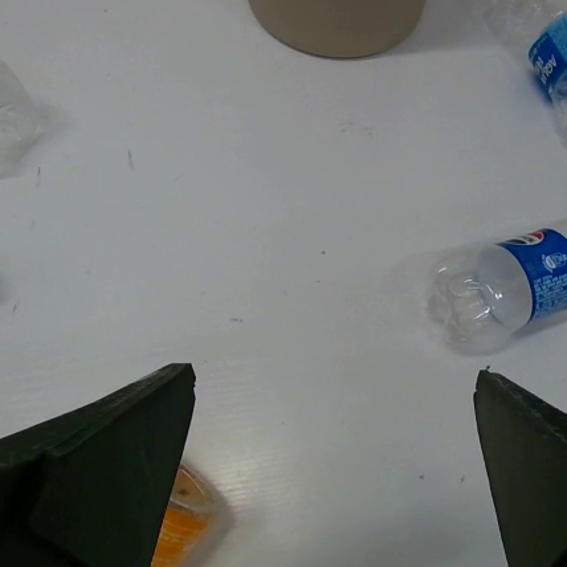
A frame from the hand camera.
The straight-line distance between the gripper tips and the plastic bottles @ (512, 280) is 20.4 cm.
